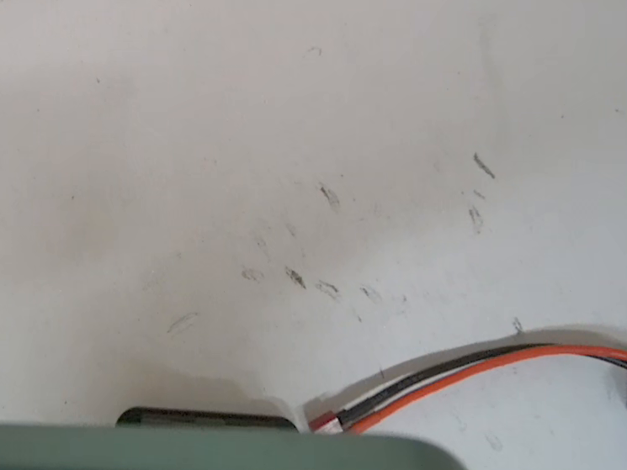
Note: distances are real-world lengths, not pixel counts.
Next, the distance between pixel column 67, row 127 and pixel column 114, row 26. 0.055 metres
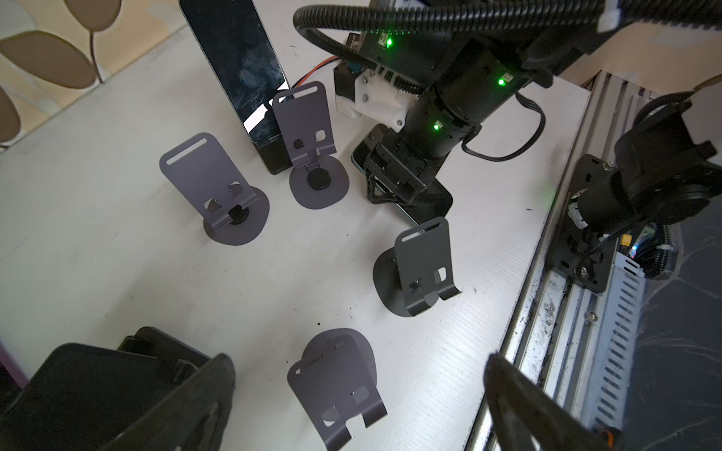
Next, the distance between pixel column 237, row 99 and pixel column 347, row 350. 0.277 metres
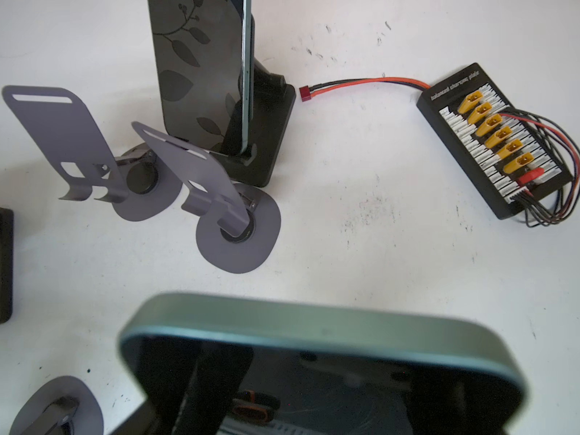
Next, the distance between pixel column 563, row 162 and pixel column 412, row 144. 0.133 metres
